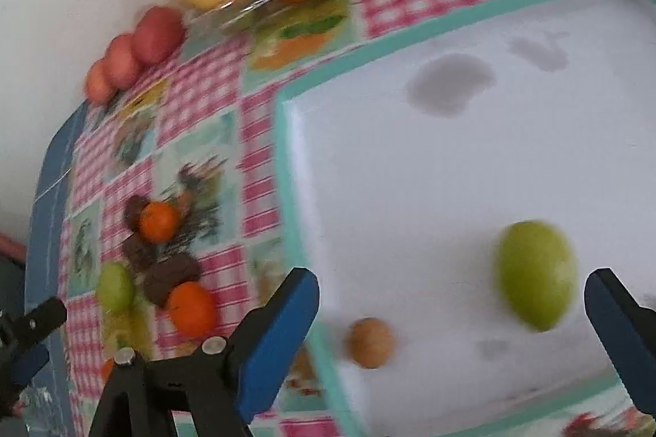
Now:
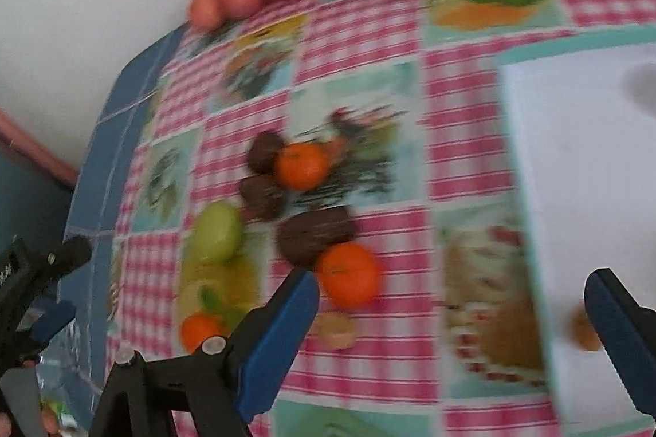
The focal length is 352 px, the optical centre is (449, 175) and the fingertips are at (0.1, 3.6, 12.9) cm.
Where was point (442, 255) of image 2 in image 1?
[255, 285]
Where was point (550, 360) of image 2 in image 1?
[334, 379]
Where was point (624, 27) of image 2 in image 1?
[417, 26]
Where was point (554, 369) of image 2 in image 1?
[341, 386]
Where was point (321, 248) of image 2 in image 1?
[169, 290]
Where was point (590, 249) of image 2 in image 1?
[370, 264]
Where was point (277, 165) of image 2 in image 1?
[140, 224]
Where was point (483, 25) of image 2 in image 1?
[288, 60]
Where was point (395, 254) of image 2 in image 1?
[224, 288]
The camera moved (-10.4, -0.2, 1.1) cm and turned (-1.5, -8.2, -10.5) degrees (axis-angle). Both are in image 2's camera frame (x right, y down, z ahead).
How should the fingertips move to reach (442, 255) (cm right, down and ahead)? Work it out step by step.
In image 1: (255, 285)
Lens distortion: too large to triangulate
Depth ≈ 20.6 cm
Right of the camera = (x − centre x) × depth / focal length = (442 − 449) × 20.6 / 352 = -0.4 cm
Down from the camera = (y − centre y) × depth / focal length = (255 − 175) × 20.6 / 352 = 4.7 cm
From the fingertips = (right, down, depth) − fingertips = (-0.4, 4.7, 20.6) − (0.1, 3.6, 12.9) = (-0.5, 1.1, 7.7) cm
Between the fingers? no
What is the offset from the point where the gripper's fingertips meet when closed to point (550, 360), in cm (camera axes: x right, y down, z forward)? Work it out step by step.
In image 1: (334, 379)
Lens distortion: too large to triangulate
Depth ≈ 15.4 cm
Right of the camera ≈ 5.1 cm
Down from the camera ≈ 9.3 cm
From the fingertips = (right, down, depth) − fingertips = (5.1, 9.3, 15.4) − (0.1, 3.6, 12.9) = (5.0, 5.7, 2.5) cm
Between the fingers? no
